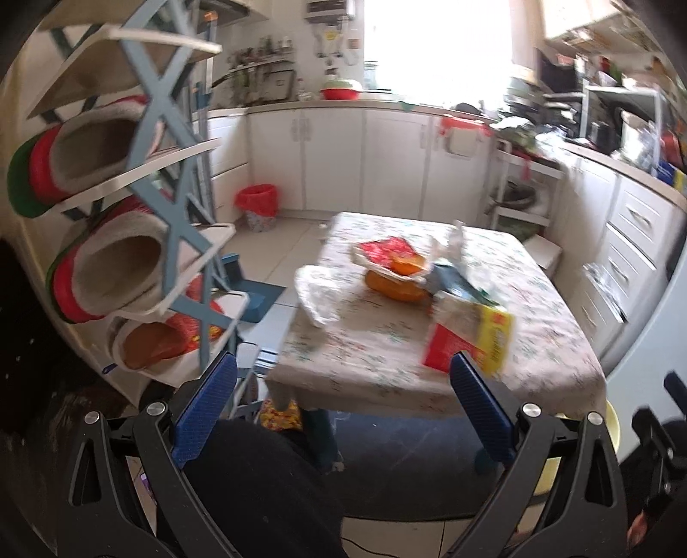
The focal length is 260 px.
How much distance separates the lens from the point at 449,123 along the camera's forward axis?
3.577ft

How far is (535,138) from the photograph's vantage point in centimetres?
88.4

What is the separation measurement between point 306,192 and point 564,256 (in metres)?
1.543

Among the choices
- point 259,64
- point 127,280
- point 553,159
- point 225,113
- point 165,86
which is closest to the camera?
point 165,86

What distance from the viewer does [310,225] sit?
1549 millimetres

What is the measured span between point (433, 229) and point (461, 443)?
1.844ft

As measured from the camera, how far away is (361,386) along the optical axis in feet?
0.921

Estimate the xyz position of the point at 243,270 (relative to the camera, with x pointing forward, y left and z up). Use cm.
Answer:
(119.6, 46.8, 3.9)

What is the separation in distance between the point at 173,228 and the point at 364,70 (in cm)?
196.6

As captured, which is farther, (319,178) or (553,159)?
(319,178)

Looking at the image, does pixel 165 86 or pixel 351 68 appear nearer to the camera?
pixel 165 86

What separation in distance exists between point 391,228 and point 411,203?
1033 mm

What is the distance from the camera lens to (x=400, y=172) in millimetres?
1415

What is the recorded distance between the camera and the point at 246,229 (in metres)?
1.544

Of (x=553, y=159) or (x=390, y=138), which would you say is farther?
(x=390, y=138)

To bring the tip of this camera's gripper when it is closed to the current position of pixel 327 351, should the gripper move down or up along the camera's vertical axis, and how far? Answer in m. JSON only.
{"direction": "down", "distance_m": 0.053}

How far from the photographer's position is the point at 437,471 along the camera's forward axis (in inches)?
19.43

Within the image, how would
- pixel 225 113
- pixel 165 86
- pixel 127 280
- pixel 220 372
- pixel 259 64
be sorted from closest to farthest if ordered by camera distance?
pixel 220 372 → pixel 165 86 → pixel 127 280 → pixel 225 113 → pixel 259 64

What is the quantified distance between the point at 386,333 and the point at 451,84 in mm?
1969

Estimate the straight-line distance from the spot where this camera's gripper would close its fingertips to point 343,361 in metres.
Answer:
0.180

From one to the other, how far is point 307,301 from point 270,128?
56.92 inches

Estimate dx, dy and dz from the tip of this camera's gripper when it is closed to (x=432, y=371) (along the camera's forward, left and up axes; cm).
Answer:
(15.4, -10.6, -7.5)

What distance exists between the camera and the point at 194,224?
1.478 feet

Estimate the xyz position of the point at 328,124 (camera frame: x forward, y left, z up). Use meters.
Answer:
(1.329, 0.079, 0.882)

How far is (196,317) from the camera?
0.350 metres

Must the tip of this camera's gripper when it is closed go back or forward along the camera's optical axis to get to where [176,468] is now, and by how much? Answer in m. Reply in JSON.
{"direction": "back", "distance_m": 0.088}

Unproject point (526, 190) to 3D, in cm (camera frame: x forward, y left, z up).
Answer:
(105.5, -94.3, 45.3)
